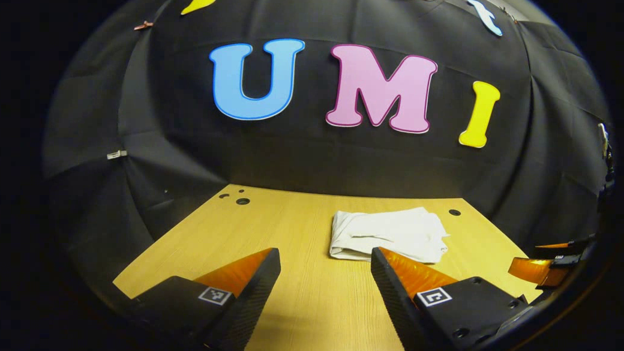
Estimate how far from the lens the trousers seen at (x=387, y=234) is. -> About 49 cm.
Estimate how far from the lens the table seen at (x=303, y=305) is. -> About 29 cm.
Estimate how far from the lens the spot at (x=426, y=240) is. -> About 44 cm.
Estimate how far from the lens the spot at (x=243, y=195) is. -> About 73 cm.
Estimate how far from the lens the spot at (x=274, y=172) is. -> About 72 cm.
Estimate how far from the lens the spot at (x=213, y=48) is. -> About 45 cm.
